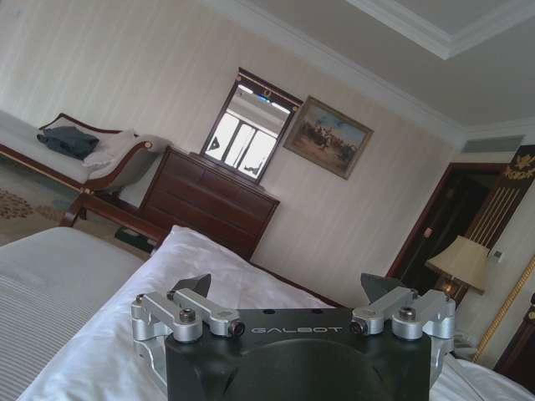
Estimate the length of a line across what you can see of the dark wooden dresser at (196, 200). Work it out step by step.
True size ≈ 113.5 cm
Opposite edges: (153, 179), (262, 233)
Size in pixels = √((262 - 153)² + (233 - 179)²) = 122 px
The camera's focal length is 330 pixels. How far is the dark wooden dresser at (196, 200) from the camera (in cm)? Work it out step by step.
Distance from the camera = focal length · true size / size in pixels = 330 · 113.5 / 122 = 307.0 cm
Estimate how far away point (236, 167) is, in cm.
350.7
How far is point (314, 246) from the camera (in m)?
3.718
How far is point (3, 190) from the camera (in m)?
2.516
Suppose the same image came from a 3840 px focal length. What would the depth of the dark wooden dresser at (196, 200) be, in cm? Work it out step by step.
Distance from the camera = focal length · true size / size in pixels = 3840 · 113.5 / 122 = 3572.5 cm
